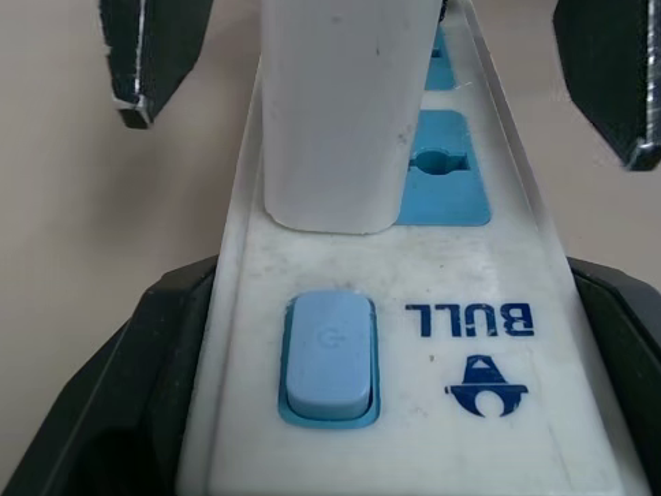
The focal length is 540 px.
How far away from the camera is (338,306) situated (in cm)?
7.8

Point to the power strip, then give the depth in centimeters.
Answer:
(414, 370), 7.5 centimeters

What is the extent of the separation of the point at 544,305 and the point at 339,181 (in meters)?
0.04

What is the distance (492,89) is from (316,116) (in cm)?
6.4

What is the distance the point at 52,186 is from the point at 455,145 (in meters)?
0.10

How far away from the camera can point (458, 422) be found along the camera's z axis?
0.228 feet

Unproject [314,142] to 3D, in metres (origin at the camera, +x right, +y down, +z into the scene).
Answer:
(-0.002, -0.016, 0.079)

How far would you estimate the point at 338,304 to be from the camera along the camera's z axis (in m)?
0.08

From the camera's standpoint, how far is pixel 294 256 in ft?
0.29

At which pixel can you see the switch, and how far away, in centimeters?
(331, 355), 7.3 centimeters

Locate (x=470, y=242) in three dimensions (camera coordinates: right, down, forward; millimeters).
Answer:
(24, -1, 91)

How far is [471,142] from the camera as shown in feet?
0.36

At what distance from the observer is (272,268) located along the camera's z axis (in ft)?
0.29

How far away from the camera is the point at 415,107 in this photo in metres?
0.08

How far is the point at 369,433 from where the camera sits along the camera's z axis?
0.07 metres
